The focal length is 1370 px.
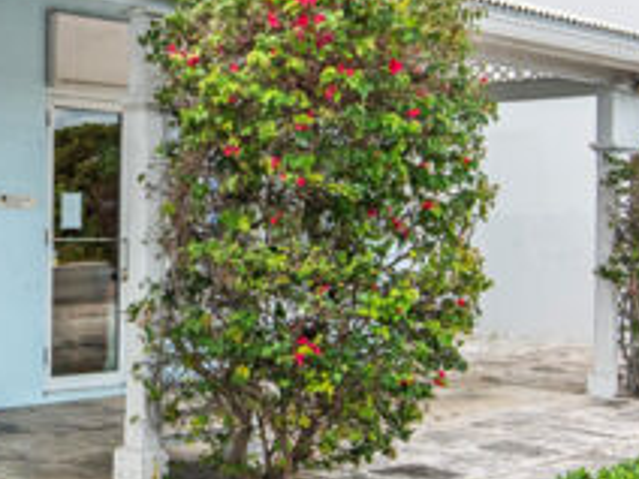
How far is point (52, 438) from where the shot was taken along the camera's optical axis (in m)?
7.38

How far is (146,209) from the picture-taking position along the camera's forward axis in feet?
20.2

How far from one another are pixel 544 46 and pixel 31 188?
10.5 ft

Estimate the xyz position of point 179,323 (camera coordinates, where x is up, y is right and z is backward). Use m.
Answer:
(-0.37, -0.64, -6.05)

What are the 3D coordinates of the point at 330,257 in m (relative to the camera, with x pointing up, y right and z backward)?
(-0.07, 0.01, -5.81)

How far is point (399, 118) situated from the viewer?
571cm

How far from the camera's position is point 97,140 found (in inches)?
351

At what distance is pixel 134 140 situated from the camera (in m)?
6.25

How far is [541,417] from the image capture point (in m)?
9.21

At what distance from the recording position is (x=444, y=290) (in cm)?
604

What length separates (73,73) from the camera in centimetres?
848

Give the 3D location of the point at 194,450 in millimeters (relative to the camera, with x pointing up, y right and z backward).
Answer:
(-1089, -675, -7101)

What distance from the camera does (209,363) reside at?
6009 mm

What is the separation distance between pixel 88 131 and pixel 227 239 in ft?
10.7
